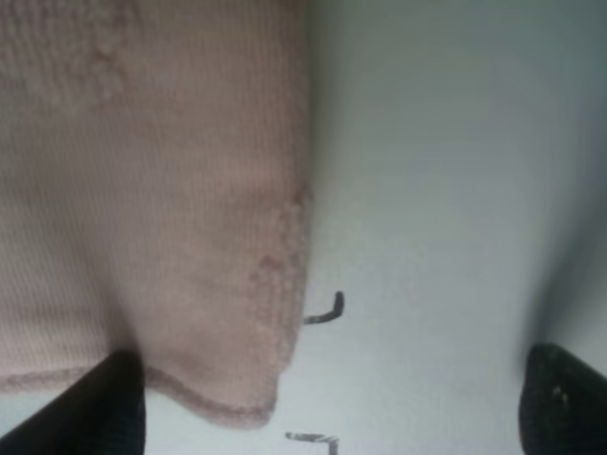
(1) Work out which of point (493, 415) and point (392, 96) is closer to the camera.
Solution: point (392, 96)
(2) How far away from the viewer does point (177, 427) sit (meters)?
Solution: 0.137
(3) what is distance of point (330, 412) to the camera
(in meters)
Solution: 0.136
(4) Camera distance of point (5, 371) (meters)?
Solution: 0.120
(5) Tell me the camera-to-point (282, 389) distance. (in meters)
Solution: 0.132
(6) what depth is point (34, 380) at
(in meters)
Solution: 0.122
